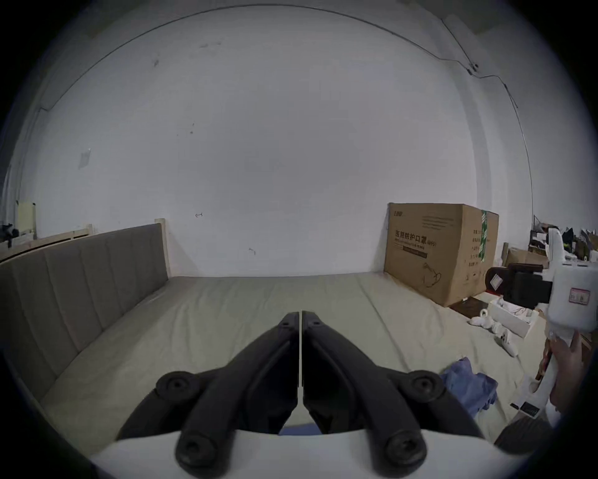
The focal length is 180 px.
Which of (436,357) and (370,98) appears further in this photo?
(370,98)

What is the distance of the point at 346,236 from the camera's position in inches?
44.50

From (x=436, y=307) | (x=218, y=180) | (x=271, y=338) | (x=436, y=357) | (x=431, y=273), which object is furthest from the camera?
(x=218, y=180)

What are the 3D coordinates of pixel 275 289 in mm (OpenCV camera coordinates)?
(-124, 257, 898)

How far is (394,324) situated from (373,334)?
114 mm

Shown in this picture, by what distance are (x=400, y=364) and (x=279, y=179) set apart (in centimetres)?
104.0

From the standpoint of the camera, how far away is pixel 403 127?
1034 millimetres

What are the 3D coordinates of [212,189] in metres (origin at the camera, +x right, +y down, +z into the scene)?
(-0.523, -0.304, 0.956)

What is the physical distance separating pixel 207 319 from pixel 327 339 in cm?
67.6

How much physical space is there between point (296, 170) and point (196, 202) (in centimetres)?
64.0

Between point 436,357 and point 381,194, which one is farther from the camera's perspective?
point 381,194

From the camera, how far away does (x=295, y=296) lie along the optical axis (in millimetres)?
831

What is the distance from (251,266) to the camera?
1068 millimetres

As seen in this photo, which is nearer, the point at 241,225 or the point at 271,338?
the point at 271,338

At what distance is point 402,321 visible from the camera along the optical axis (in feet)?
1.892

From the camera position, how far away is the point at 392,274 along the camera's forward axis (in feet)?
3.652

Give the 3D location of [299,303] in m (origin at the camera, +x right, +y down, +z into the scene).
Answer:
(0.001, 0.283, 0.758)

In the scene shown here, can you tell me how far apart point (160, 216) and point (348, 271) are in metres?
1.325

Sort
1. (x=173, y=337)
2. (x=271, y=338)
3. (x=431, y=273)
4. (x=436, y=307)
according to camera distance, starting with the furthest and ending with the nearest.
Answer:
(x=431, y=273) > (x=436, y=307) > (x=173, y=337) > (x=271, y=338)

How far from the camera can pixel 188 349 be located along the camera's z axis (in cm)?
40.9

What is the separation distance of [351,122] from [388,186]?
51.7 centimetres

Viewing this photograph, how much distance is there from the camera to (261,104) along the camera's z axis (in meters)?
0.895

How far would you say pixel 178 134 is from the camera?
0.846m
